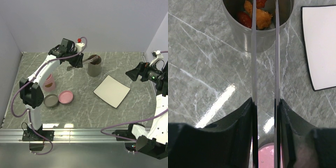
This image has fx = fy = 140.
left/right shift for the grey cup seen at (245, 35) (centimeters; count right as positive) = -4
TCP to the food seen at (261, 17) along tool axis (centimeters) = 22
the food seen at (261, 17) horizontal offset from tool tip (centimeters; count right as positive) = -2
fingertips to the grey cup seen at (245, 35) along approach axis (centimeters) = 11
